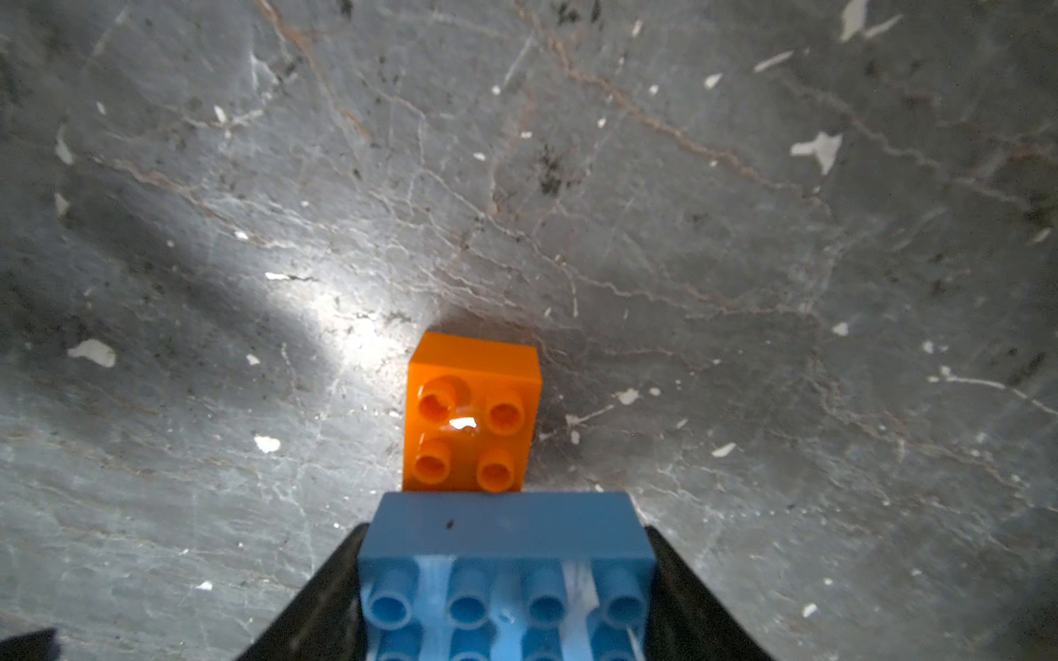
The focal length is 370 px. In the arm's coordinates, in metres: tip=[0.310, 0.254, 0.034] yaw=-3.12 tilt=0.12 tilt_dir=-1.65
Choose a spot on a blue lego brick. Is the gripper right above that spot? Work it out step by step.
Blue lego brick: pixel (501, 576)
Spot straight below the gripper: (513, 543)
Error right in the image ≈ -0.003 m
Error up in the image ≈ 0.010 m, ignoring height (the point only appears below the landing spot because of the viewpoint)
Image right, in the arm's axes = (cos(yaw), sin(yaw)) = (cos(-3.12), sin(-3.12)) = (-1.000, -0.022)
Image up, in the arm's axes = (-sin(yaw), cos(yaw)) = (0.022, -1.000)
Move = error right × image right + error up × image up = -0.003 × (-1.000, -0.022) + 0.010 × (0.022, -1.000) = (0.003, -0.010) m
Target = tip + move = (0.310, 0.254) + (0.003, -0.010) = (0.313, 0.244) m
Length of the move = √(0.003² + (-0.010)²) = 0.010 m
Lined up (within 0.02 m)? 0.010 < 0.02, so yes
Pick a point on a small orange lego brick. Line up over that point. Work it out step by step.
Small orange lego brick: pixel (475, 382)
Spot straight below the gripper: (513, 543)
Error right in the image ≈ -0.009 m
Error up in the image ≈ 0.040 m
Image right, in the arm's axes = (cos(yaw), sin(yaw)) = (cos(-3.12), sin(-3.12)) = (-1.000, -0.022)
Image up, in the arm's axes = (-sin(yaw), cos(yaw)) = (0.022, -1.000)
Move = error right × image right + error up × image up = -0.009 × (-1.000, -0.022) + 0.040 × (0.022, -1.000) = (0.010, -0.040) m
Target = tip + move = (0.310, 0.254) + (0.010, -0.040) = (0.320, 0.214) m
Length of the move = √(0.010² + (-0.040)²) = 0.041 m
Lined up before the move (within 0.02 m)? 0.041 ≥ 0.02, so no
